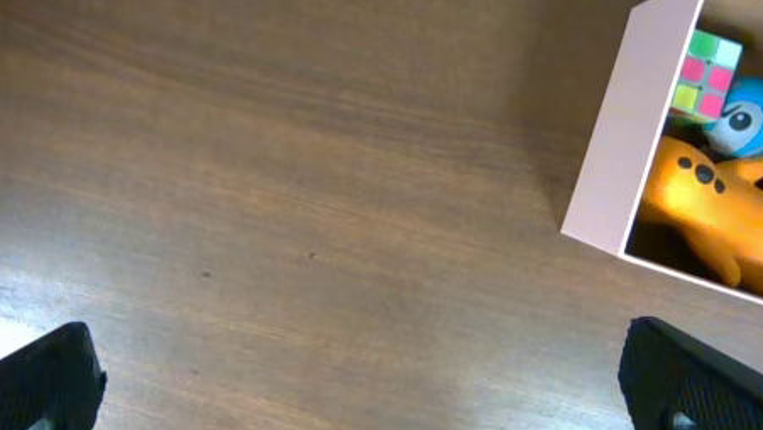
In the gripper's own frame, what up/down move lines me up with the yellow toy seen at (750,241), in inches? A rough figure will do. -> down 6
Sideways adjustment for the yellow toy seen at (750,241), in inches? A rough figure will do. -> right 10
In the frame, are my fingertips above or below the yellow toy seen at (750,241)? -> below
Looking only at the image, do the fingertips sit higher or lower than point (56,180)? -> lower
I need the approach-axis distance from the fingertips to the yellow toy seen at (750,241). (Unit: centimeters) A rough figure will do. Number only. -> 23
